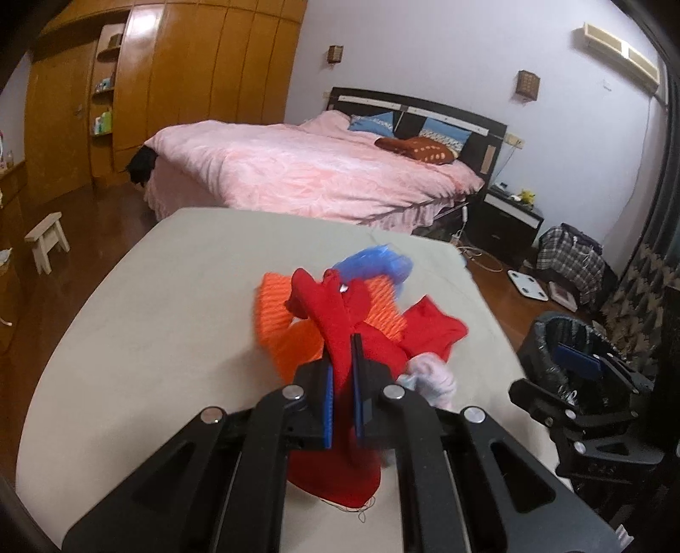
The camera depth at the spot at pixel (136, 413) is 0.15 m.
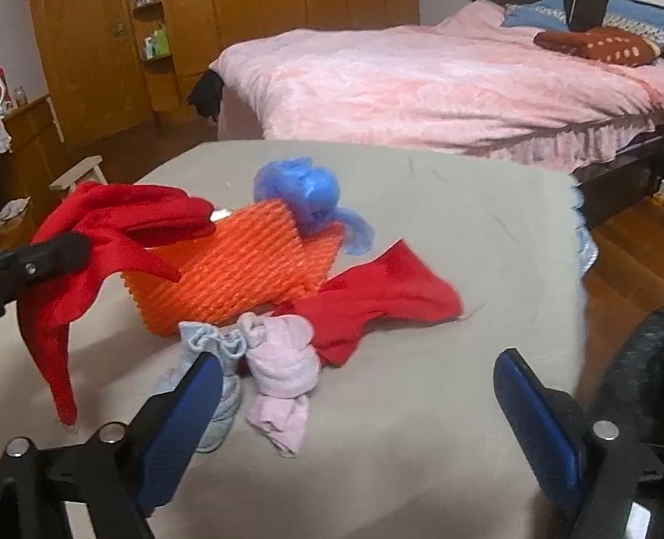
The camera depth at the spot at pixel (405, 62) is 0.85 m.
